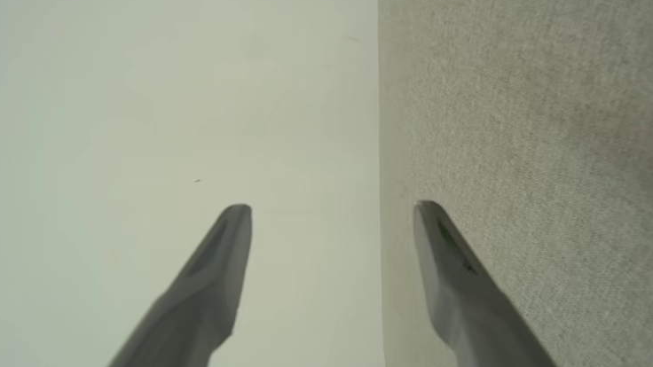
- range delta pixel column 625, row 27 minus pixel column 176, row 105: -526 millimeters
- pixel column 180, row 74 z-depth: 617 millimeters
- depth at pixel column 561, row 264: 152 millimeters
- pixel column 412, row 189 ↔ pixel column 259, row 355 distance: 730 millimeters
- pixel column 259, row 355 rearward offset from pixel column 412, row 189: 595 millimeters
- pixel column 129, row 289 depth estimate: 785 millimeters
